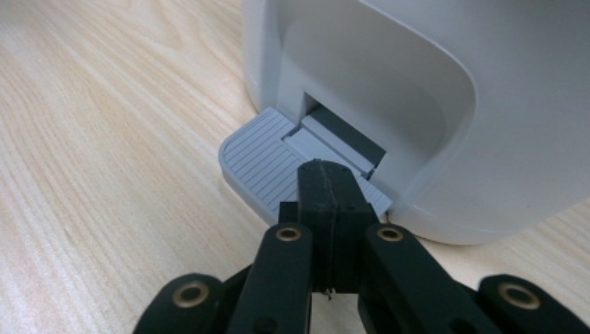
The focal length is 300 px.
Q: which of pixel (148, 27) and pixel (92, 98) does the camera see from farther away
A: pixel (148, 27)
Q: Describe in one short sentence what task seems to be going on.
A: The gripper seems to be about to press the grey pedal of a pale plastic bin.
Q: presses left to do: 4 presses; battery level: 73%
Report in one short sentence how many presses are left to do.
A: There are 4 presses left to do.
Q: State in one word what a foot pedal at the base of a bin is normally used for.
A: Opening
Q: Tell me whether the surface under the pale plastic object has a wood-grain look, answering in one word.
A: Yes
